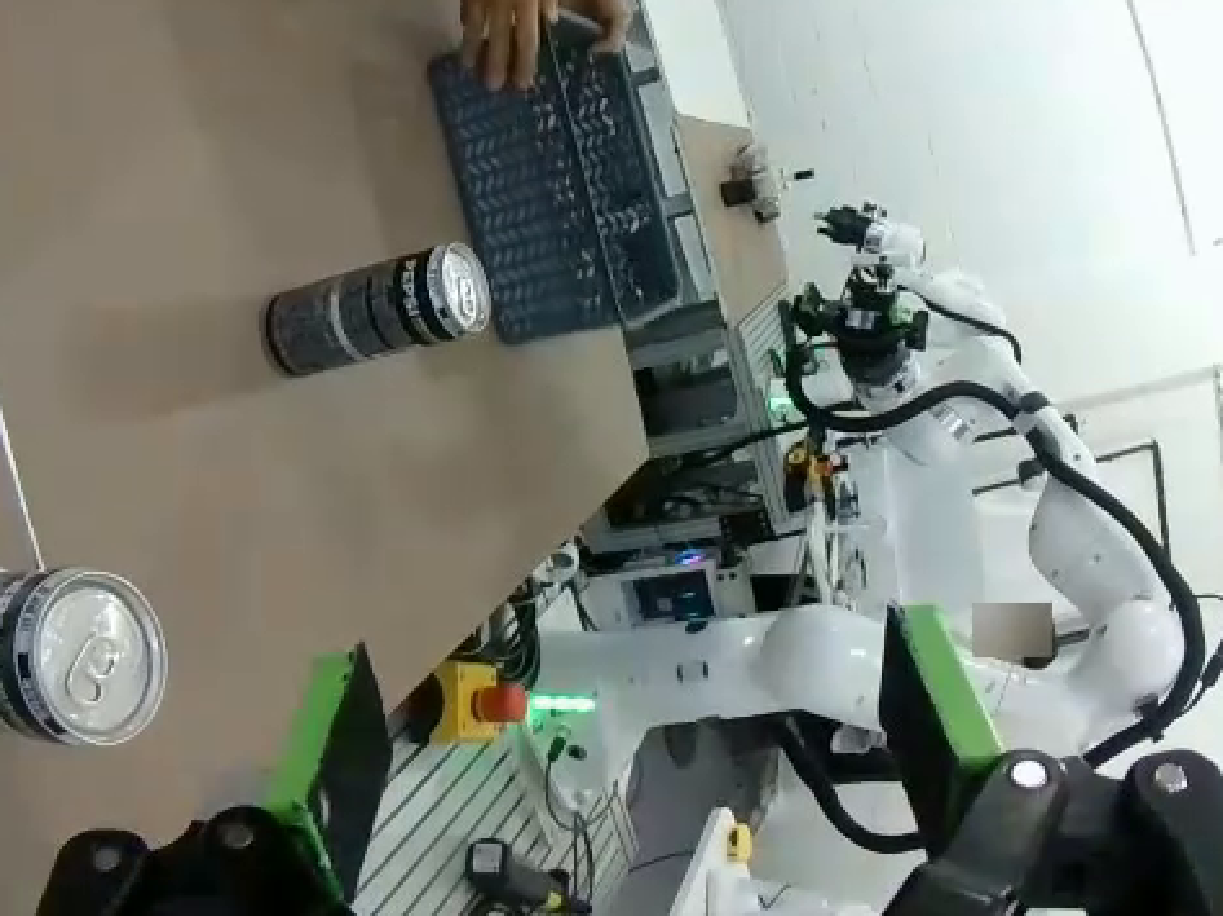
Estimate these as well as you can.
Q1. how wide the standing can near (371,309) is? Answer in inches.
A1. 2.1 in

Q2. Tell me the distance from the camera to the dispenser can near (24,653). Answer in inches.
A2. 9.0 in

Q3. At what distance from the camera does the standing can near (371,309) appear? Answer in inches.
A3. 21.2 in

